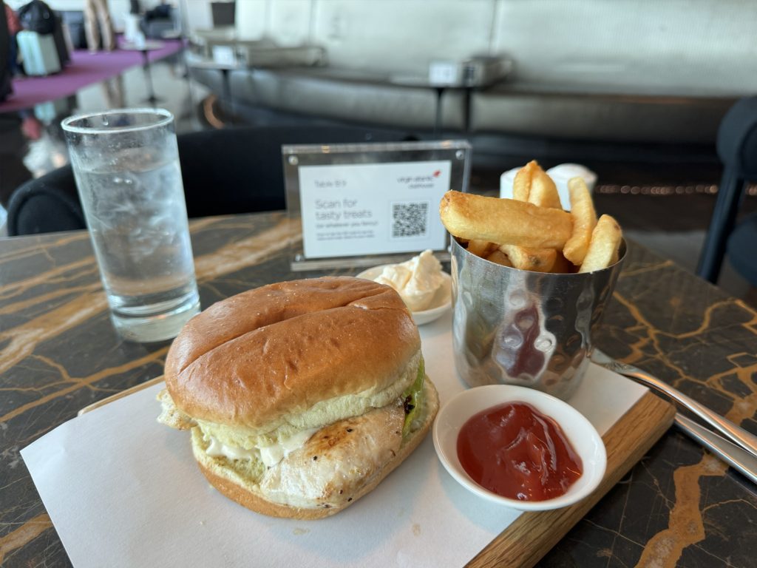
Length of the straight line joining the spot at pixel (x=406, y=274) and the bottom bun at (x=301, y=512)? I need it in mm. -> approx 166 mm
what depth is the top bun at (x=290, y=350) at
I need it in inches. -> 11.7 in or so.
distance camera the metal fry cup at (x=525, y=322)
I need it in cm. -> Maybe 32.9 cm.
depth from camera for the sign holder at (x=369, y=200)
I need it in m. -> 0.474 m from the camera.
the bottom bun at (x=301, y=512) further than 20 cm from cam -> Yes
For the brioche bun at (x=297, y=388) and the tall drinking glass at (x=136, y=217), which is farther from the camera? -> The tall drinking glass lies farther out.
